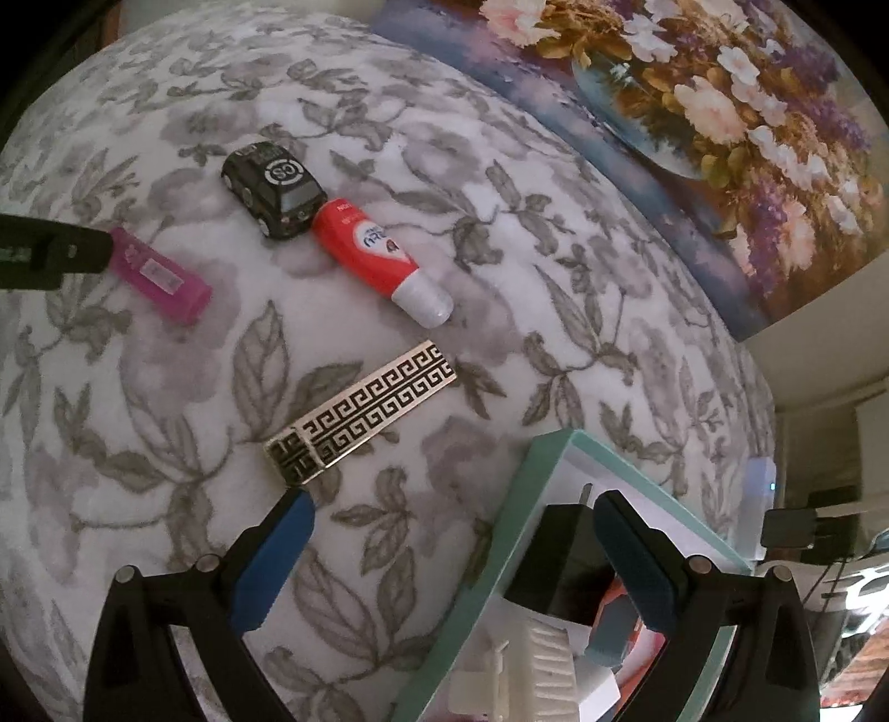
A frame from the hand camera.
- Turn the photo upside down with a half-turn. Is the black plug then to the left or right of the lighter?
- left
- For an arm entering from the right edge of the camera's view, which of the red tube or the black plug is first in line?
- the black plug
